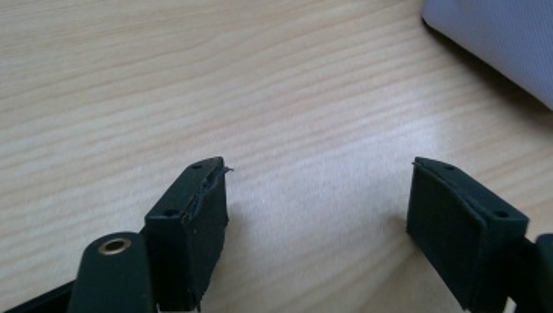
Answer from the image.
Depth reading at point (x=214, y=148) (centimeters)?
=> ~12.3 centimeters
farther from camera: point (x=492, y=184) or point (x=84, y=8)?
=> point (x=84, y=8)
What's the straight distance from point (x=492, y=184) over to point (x=214, y=148) (centimeters)?
=> ~9.9 centimeters
Give me the range from the camera to point (x=307, y=26). Answer in centimeters.
=> ~15.7 centimeters
